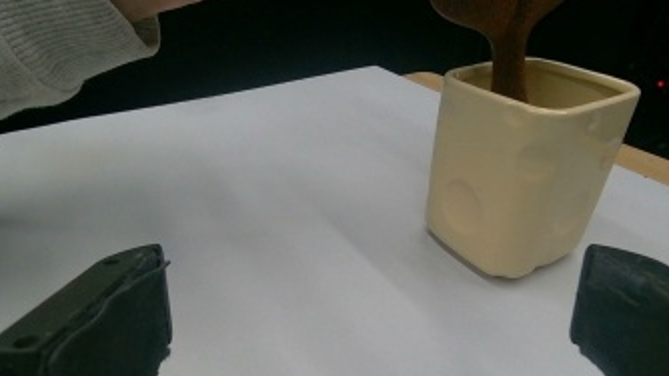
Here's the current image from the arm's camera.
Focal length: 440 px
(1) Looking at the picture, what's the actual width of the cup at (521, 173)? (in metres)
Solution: For the cup at (521, 173), the width is 0.097 m.
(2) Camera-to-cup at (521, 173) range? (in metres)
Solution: In camera coordinates, the cup at (521, 173) has a depth of 0.218 m.
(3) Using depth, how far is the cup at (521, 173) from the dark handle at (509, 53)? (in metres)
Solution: The distance from the cup at (521, 173) to the dark handle at (509, 53) is 0.069 m.
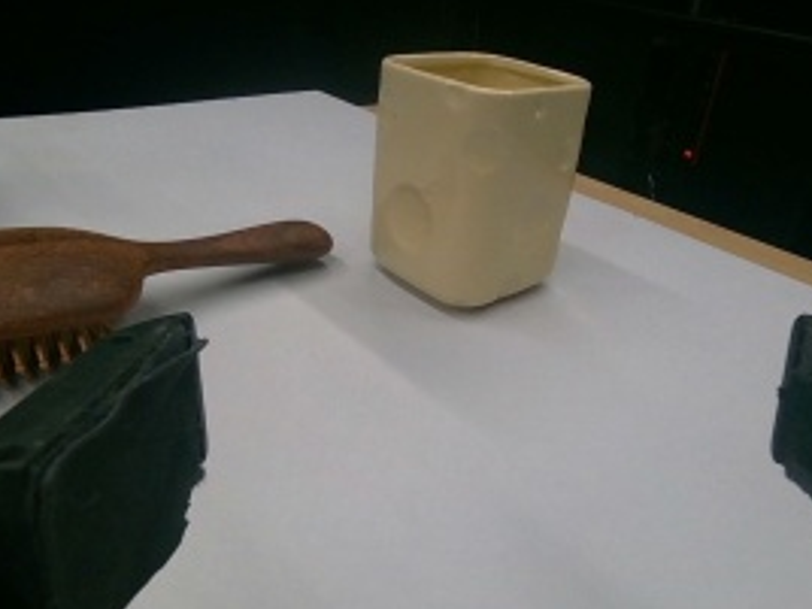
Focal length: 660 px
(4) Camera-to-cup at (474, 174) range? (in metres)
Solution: In camera coordinates, the cup at (474, 174) has a depth of 0.288 m.
